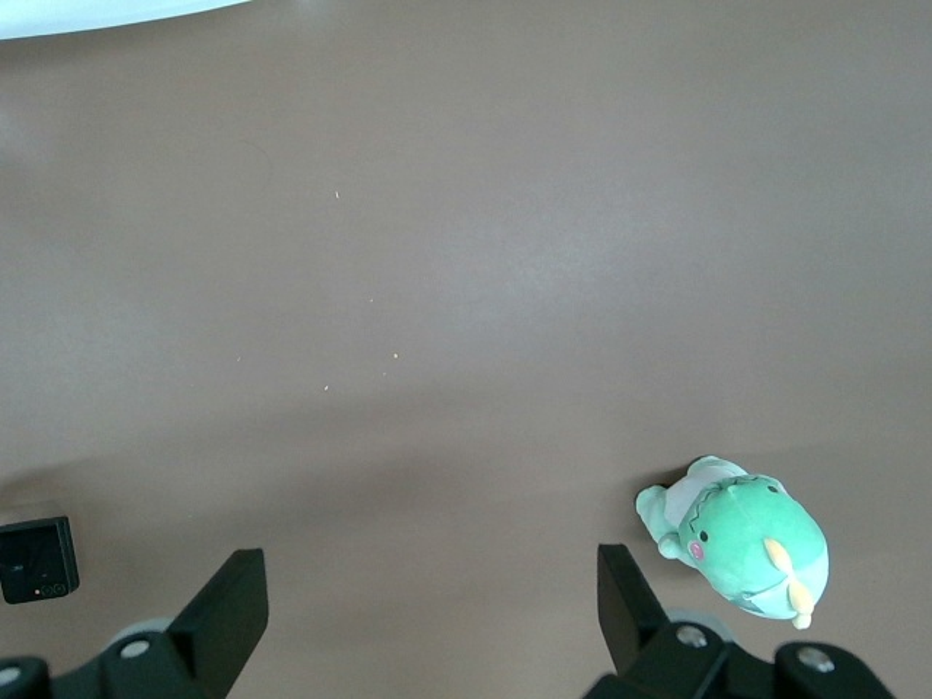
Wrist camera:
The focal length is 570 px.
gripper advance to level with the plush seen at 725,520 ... 265 millimetres
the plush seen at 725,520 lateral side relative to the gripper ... Right
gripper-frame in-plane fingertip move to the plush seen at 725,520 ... 215 millimetres right, then 105 millimetres down
